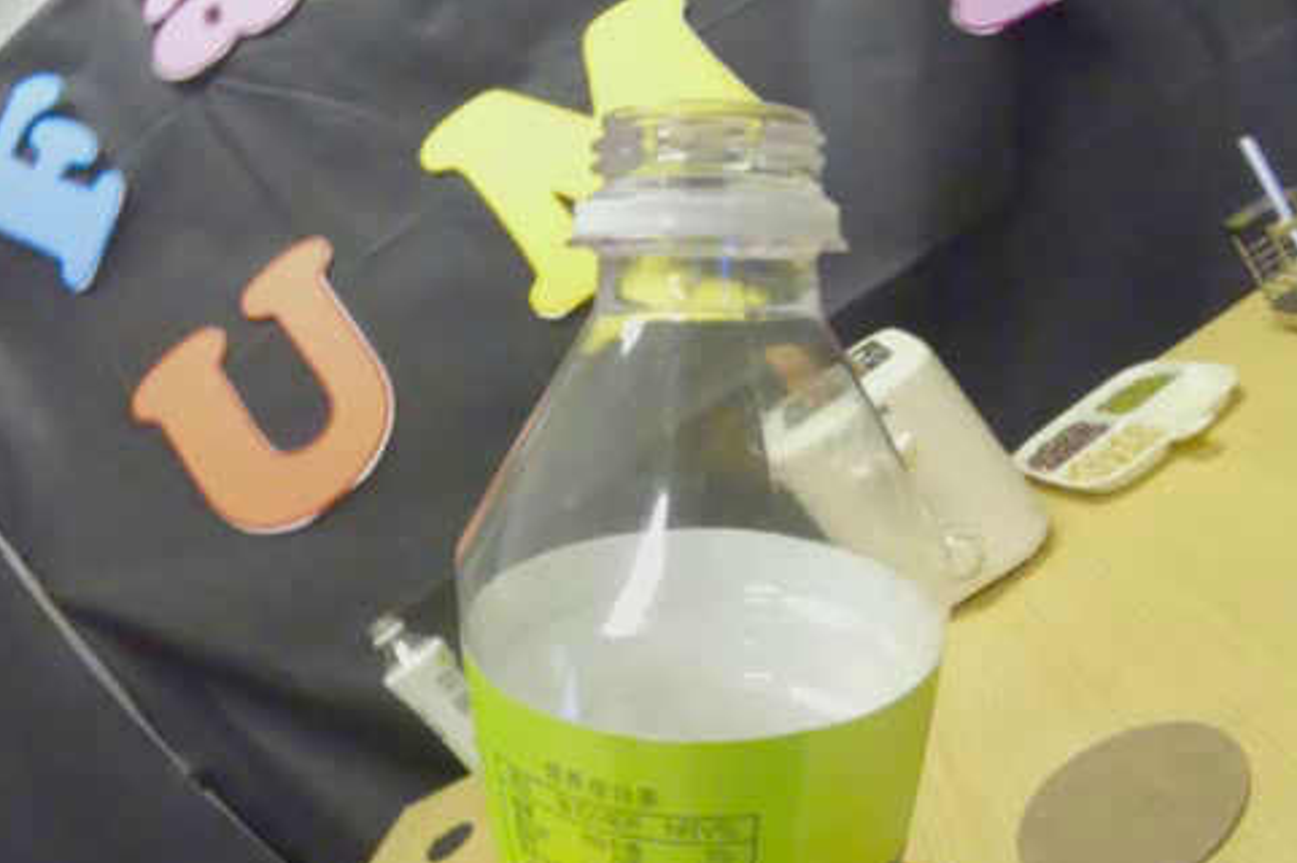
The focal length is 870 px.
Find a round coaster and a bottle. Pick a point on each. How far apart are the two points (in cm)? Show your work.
Round coaster: at (1128, 821), depth ≈ 29.4 cm
Bottle: at (697, 586), depth ≈ 9.2 cm
Offset across the image ≈ 20.8 cm
Depth offset = 29.4 - 9.2 = 20.2 cm
Total distance = √(offset across the image² + depth offset²) = √(20.8² + 20.2²) = 29.0 cm
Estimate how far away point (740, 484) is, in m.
0.094
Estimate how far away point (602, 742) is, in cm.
9.2
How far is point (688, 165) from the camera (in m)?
0.094
